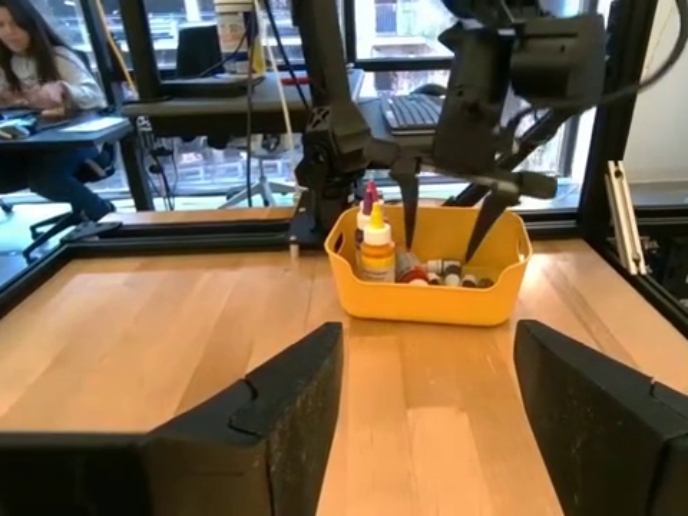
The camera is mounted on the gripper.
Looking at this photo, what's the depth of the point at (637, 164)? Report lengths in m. That's 2.943 metres.
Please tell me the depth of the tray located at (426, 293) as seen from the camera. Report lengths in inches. Around 17.7 inches.
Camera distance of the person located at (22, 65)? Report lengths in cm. Around 224.6 centimetres.
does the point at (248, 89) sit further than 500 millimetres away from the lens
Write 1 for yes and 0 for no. 1
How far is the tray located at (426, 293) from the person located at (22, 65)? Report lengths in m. approx 2.551 metres
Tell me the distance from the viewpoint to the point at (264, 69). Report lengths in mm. Somewhere near 1236 millimetres.
